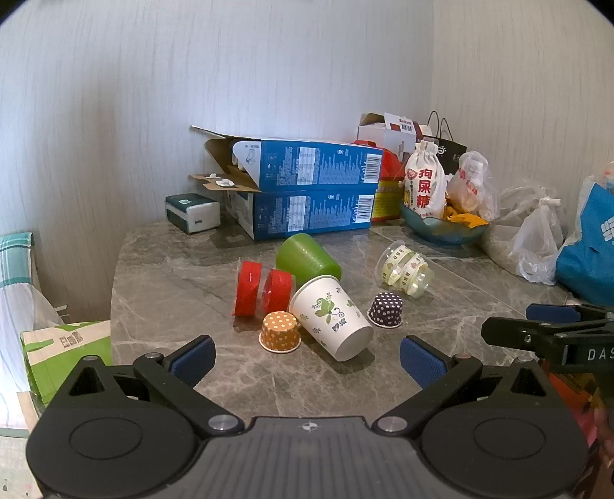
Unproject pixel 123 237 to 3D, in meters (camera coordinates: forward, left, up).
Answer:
(0.636, 0.479, 0.091)

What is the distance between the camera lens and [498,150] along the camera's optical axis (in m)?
0.804

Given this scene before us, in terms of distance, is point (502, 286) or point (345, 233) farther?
point (345, 233)

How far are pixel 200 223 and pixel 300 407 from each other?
0.482 meters

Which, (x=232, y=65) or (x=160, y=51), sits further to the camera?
(x=232, y=65)

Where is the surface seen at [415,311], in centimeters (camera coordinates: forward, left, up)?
(39.2, -15.7, -5.7)

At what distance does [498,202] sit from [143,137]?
2.919 feet

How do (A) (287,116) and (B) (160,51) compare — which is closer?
(B) (160,51)

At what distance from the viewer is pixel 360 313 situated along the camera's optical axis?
0.969 feet

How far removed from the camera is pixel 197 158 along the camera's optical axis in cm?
66.0

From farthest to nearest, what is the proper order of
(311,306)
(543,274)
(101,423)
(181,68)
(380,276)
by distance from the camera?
(181,68) > (543,274) > (380,276) > (311,306) > (101,423)

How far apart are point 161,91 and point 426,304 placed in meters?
0.736

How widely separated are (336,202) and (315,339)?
397 millimetres

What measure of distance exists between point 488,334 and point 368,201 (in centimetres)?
55.7

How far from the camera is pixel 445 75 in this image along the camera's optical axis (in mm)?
869

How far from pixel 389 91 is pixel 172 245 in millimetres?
901

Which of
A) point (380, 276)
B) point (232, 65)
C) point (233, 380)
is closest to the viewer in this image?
point (233, 380)

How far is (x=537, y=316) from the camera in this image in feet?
0.646

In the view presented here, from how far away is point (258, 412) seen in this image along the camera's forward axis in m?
0.235

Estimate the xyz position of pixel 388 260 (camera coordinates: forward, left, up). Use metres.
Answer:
(0.421, -0.124, 0.019)

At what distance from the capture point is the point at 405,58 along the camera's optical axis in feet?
2.703

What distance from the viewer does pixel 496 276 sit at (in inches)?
20.38

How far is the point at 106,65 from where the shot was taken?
1.353 ft
